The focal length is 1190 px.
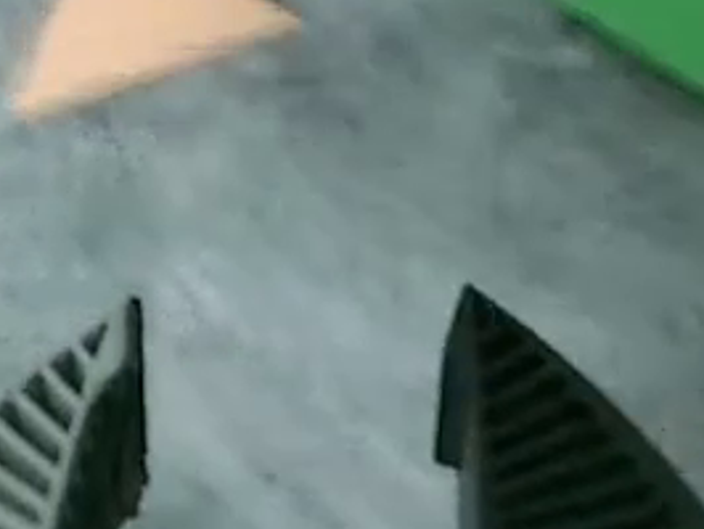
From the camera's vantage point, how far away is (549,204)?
0.176 m

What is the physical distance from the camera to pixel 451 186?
0.176 metres

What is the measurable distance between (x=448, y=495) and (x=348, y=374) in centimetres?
2.3

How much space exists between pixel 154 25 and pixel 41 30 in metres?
0.018

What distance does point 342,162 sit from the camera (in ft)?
0.580

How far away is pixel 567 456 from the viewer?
10.4cm

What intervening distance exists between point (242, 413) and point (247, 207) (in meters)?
0.031

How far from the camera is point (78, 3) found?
0.175 metres

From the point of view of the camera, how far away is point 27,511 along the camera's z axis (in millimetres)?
96

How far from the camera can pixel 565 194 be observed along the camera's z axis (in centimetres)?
17.6

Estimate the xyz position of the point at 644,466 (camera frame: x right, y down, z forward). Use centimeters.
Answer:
(2.4, 1.7, 10.3)

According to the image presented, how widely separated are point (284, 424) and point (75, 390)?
7.0 centimetres

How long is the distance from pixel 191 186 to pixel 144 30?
24mm

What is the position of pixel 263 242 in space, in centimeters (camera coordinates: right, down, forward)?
(-1.3, -0.3, 17.8)

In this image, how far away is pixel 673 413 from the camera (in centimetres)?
17.9

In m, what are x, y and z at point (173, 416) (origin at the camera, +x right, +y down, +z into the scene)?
(-0.027, 0.023, 0.181)

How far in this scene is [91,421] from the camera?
0.107m

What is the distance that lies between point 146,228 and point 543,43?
65 mm
